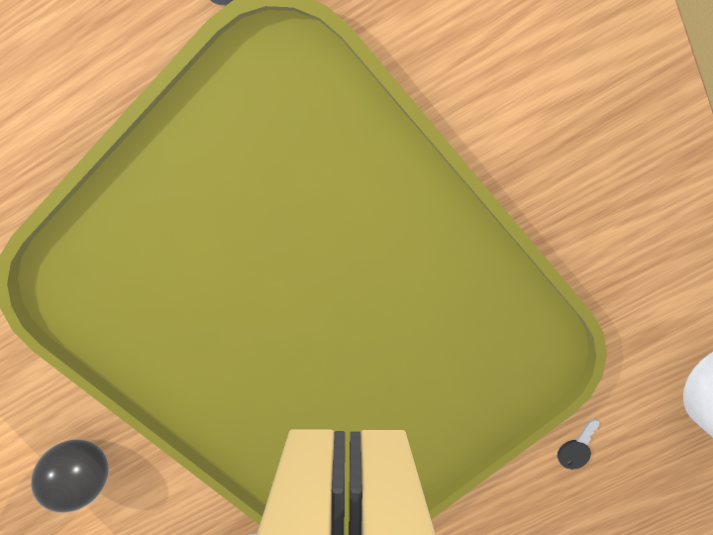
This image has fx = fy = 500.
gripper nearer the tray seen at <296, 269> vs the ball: The tray
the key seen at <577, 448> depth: 0.350 m
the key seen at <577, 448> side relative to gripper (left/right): Right
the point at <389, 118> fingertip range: 0.218 m
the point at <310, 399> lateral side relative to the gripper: Left
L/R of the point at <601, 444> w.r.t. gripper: Right
